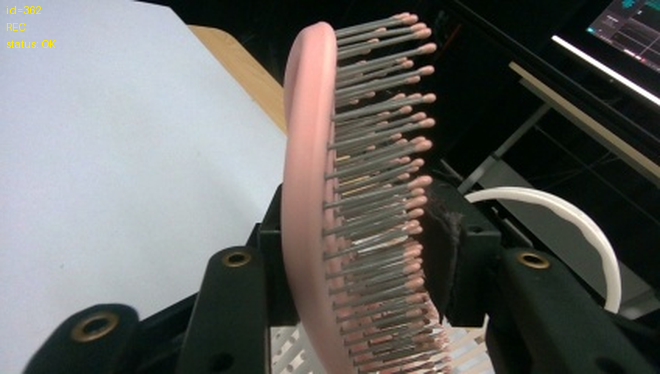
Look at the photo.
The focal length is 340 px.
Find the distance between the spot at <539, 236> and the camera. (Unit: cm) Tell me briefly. Roughly 149.5 centimetres.
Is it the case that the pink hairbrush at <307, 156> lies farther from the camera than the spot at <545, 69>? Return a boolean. False
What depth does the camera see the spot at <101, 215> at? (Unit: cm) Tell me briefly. Its depth is about 21.2 centimetres.
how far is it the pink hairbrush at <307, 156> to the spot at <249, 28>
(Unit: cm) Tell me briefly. It comes to 143.8 centimetres.
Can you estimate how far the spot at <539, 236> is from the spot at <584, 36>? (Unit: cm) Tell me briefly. Looks like 81.2 centimetres.
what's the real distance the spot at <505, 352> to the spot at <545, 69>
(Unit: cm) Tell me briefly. Best guess: 95.1 centimetres.
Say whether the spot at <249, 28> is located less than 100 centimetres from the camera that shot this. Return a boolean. False
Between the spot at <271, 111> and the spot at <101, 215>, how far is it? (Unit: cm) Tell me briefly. Just about 25.6 centimetres.
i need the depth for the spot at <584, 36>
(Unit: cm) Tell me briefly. Roughly 120.1 centimetres from the viewpoint.
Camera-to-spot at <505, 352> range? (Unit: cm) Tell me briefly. Its depth is about 6.9 centimetres.
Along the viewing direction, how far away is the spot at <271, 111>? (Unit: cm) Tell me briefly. Roughly 43.1 centimetres.
